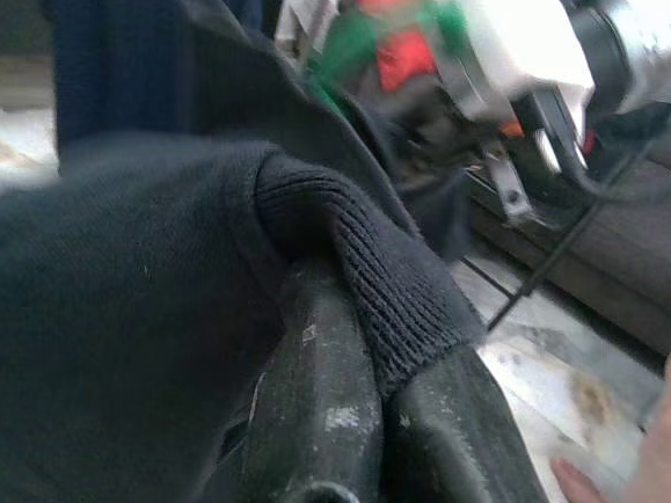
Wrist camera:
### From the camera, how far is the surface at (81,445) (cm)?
13.3 centimetres

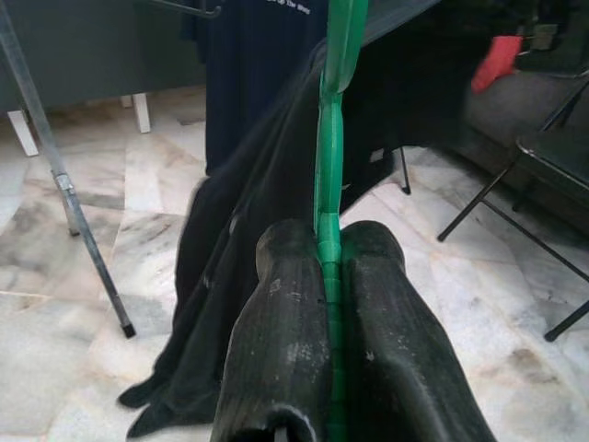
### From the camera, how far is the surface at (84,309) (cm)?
88.4 centimetres

